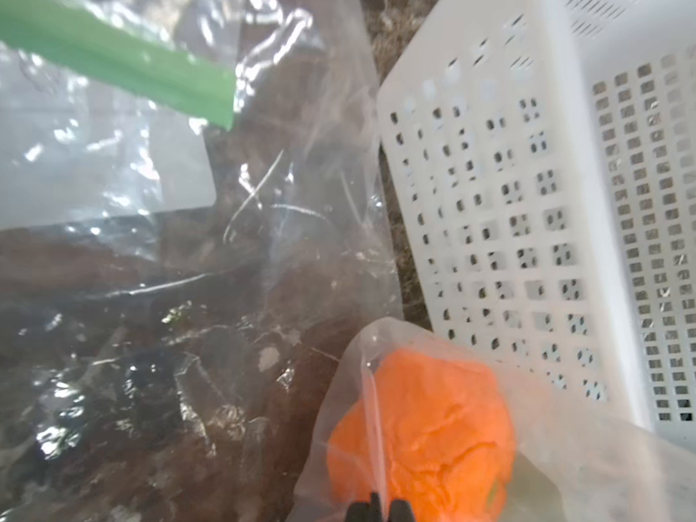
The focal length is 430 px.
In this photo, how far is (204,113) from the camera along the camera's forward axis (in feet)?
0.331

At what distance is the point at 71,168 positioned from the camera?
0.132 m

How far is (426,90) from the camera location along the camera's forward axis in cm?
17.2

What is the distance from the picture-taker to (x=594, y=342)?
127mm

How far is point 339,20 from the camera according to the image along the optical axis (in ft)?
0.667

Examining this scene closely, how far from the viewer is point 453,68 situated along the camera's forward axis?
15.5 centimetres

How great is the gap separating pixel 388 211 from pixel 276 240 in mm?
63

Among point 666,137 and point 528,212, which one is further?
point 666,137

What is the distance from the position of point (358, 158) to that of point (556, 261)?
0.330 ft

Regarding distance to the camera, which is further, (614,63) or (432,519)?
(614,63)

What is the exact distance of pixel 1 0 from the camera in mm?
78

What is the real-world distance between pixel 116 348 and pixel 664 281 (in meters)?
0.330

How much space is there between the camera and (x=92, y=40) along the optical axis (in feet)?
0.283

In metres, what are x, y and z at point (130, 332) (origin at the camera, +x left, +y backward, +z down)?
(0.066, -0.136, 0.021)

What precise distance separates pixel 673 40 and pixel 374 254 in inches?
9.17

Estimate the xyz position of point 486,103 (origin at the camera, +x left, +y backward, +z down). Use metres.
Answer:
(-0.047, -0.144, -0.049)

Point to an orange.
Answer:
[433,456]

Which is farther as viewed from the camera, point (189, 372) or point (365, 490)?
point (189, 372)
